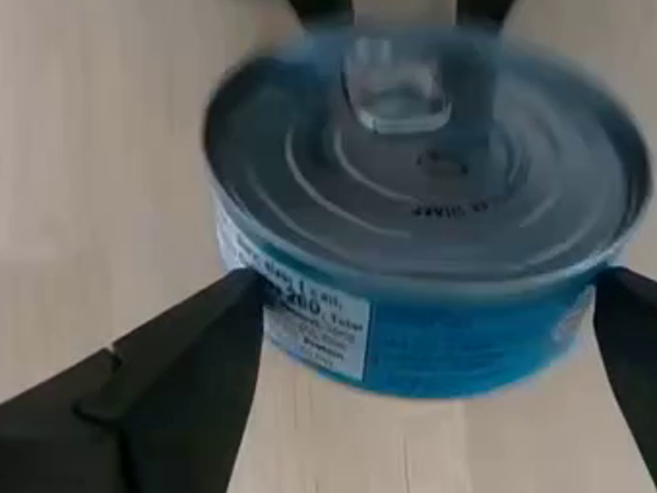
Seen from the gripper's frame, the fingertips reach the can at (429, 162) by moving 0.1 centimeters to the left, 2.1 centimeters up and 0.9 centimeters forward.
